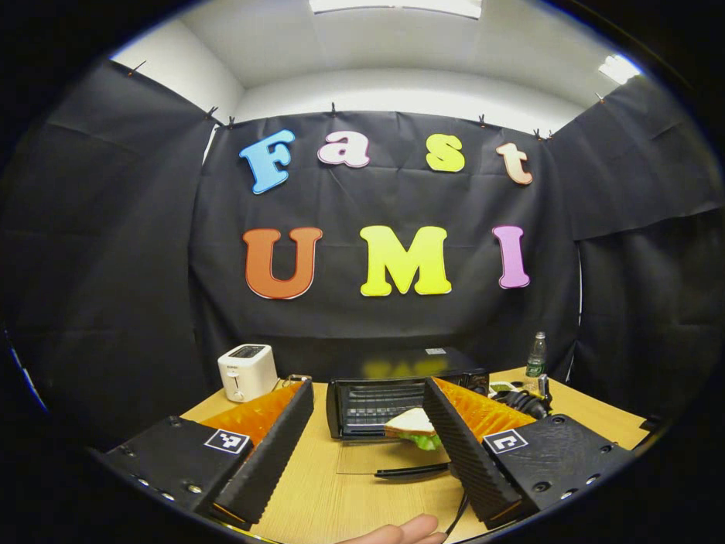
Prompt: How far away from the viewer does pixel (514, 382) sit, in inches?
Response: About 23.7 in

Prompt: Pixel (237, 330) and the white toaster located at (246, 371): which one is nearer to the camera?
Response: The white toaster located at (246, 371)

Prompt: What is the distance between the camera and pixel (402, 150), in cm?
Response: About 95.6 cm

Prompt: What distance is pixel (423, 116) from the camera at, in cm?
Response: About 98.2 cm

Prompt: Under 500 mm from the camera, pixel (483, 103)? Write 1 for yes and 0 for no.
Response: 0

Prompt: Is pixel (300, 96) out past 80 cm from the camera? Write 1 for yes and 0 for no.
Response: 1

